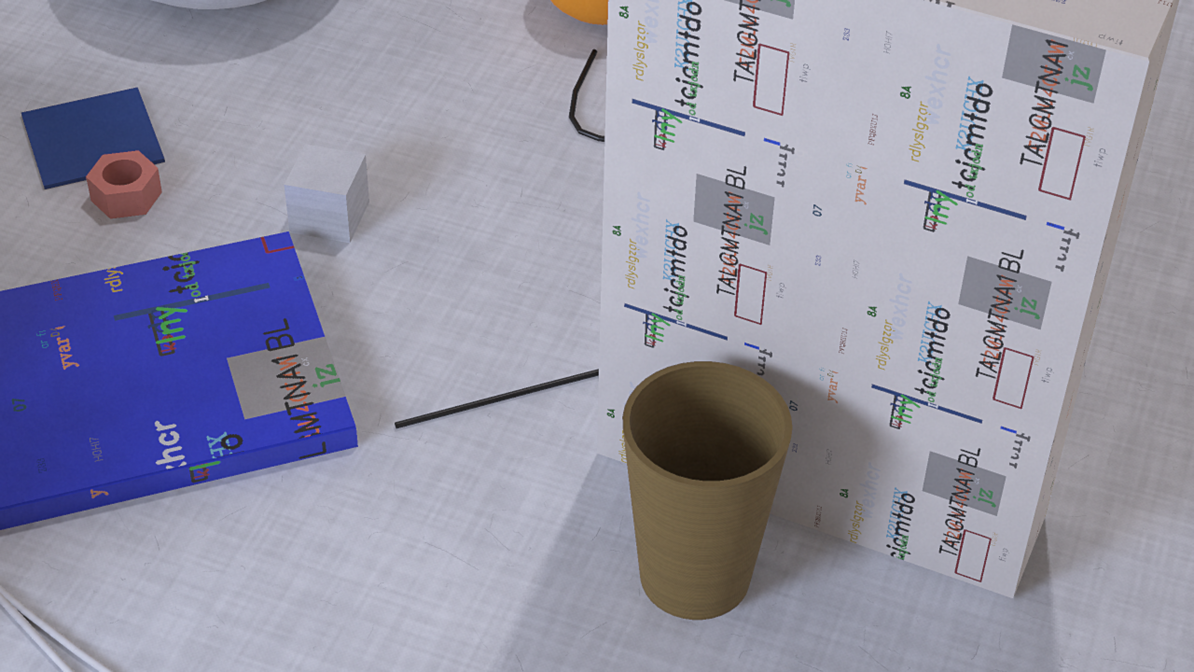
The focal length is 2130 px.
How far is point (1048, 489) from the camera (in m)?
0.932
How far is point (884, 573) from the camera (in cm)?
95.0
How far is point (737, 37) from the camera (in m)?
0.797
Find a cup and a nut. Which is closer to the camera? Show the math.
Cup: pixel (695, 518), depth ~ 86.9 cm
Nut: pixel (123, 174), depth ~ 112.0 cm
Compare the depths: 86.9 < 112.0
Closer: cup
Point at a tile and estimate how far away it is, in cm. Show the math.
Position in the image: (89, 134)
Edge pixels: (32, 151), (151, 123)
Span in pixels = sqrt((151 - 32)**2 + (151 - 123)**2) = 122 px
Real span ~ 6.5 cm
Distance from the camera = focal length * real span / span in pixels = 2130 * 6.5 / 122 = 113.5 cm
